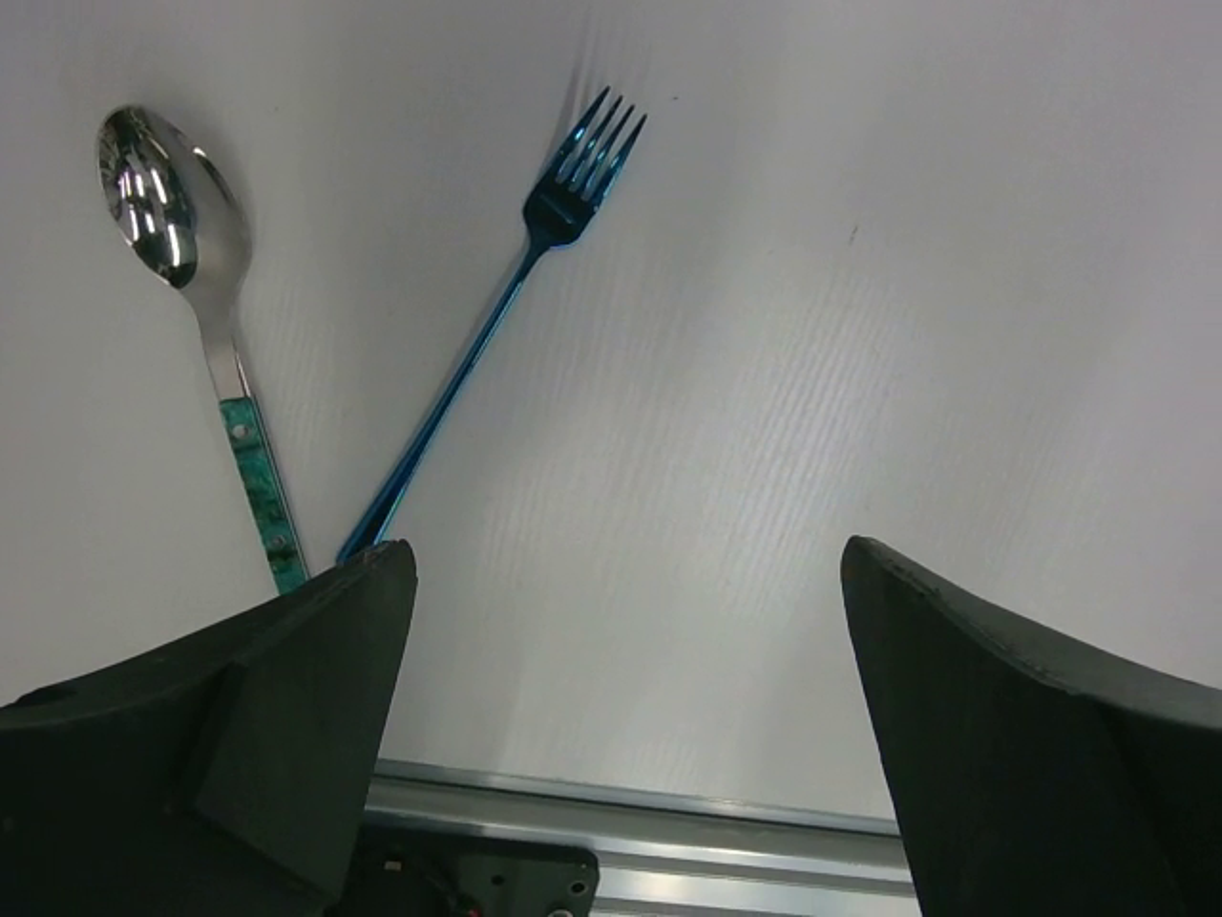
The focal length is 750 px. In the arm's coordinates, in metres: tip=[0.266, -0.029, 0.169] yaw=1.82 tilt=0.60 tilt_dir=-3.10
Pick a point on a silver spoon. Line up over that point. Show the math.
Silver spoon: pixel (176, 211)
Where the gripper would land: (573, 399)
Error right in the picture ≈ -0.130 m
Error up in the picture ≈ 0.071 m
Picture right, in the arm's axes = (cos(yaw), sin(yaw)) = (cos(1.82), sin(1.82)) = (-0.247, 0.969)
Picture up, in the arm's axes = (-sin(yaw), cos(yaw)) = (-0.969, -0.247)
Move = error right * picture right + error up * picture up = -0.130 * (-0.247, 0.969) + 0.071 * (-0.969, -0.247) = (-0.037, -0.144) m
New position = tip + move = (0.266, -0.029) + (-0.037, -0.144) = (0.229, -0.173) m
Distance to move = sqrt((-0.037)^2 + (-0.144)^2) = 0.149 m
Lined up to begin with (within 0.02 m)? 0.149 >= 0.02, so no
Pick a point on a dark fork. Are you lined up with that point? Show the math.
Dark fork: pixel (569, 191)
Where the gripper would land: (573, 399)
Error right in the picture ≈ -0.001 m
Error up in the picture ≈ 0.078 m
Picture right, in the arm's axes = (cos(yaw), sin(yaw)) = (cos(1.82), sin(1.82)) = (-0.247, 0.969)
Picture up, in the arm's axes = (-sin(yaw), cos(yaw)) = (-0.969, -0.247)
Move = error right * picture right + error up * picture up = -0.001 * (-0.247, 0.969) + 0.078 * (-0.969, -0.247) = (-0.075, -0.020) m
New position = tip + move = (0.266, -0.029) + (-0.075, -0.020) = (0.191, -0.049) m
Distance to move = sqrt((-0.075)^2 + (-0.020)^2) = 0.078 m
Lined up (within 0.02 m)? 0.078 >= 0.02, so no
